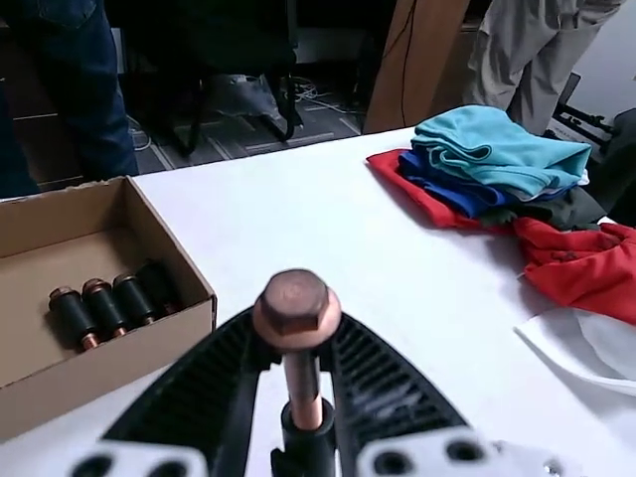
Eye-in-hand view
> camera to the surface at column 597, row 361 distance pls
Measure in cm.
36.8 cm.
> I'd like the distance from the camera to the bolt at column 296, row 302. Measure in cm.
11.2 cm.
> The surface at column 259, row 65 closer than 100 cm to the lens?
No.
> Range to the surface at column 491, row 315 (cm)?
39.3 cm.
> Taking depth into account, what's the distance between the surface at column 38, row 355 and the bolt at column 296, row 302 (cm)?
26.0 cm.
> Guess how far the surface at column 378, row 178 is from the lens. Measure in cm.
53.2 cm.
